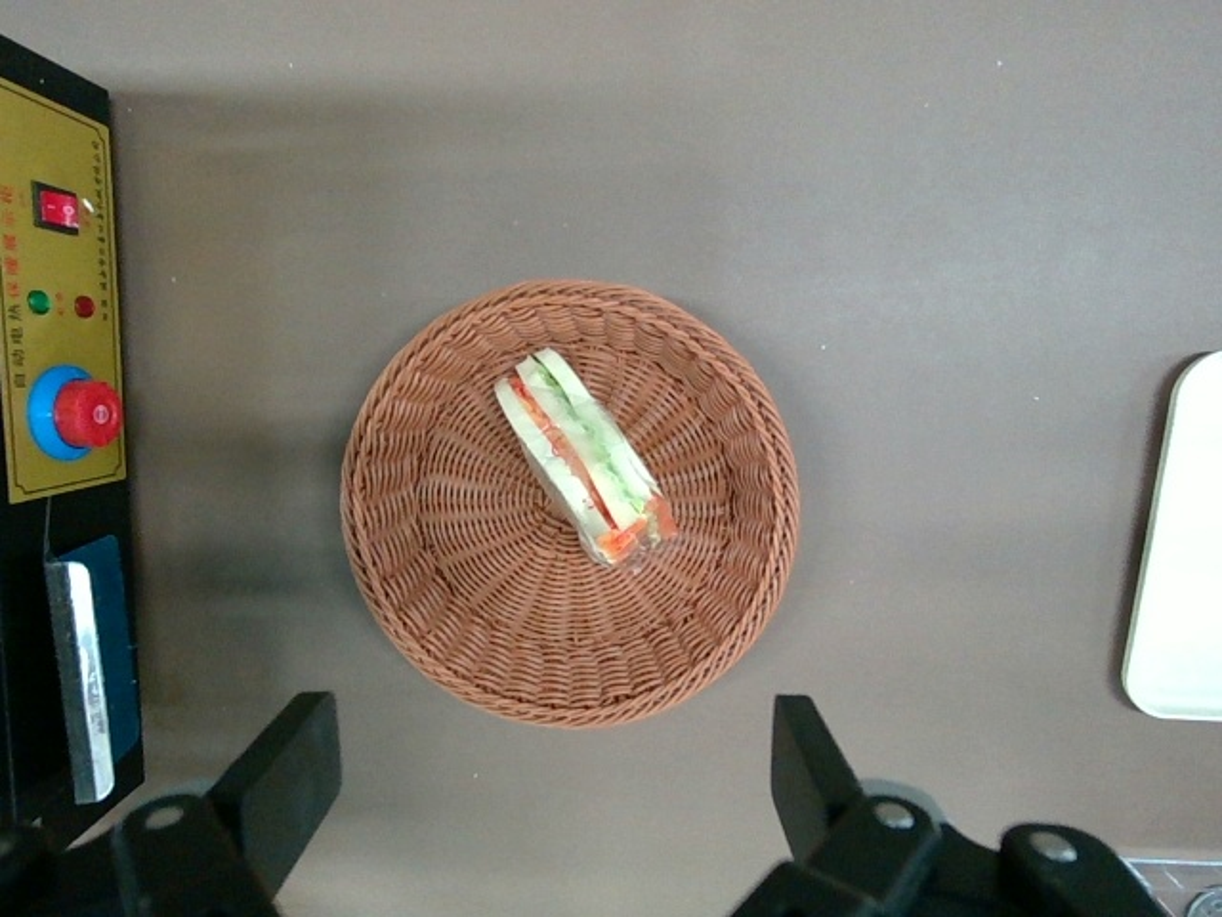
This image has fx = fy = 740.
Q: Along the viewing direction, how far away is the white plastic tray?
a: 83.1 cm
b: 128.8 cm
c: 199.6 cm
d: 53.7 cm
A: d
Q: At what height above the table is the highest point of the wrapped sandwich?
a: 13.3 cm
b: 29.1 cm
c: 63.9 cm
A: a
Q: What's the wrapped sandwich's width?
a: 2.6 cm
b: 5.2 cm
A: b
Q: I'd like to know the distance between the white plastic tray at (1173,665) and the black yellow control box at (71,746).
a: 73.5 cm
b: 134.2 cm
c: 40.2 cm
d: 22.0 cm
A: a
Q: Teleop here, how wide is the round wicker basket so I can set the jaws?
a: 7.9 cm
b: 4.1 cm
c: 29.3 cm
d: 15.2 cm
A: c
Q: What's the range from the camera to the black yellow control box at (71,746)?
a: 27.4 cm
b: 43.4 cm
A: b
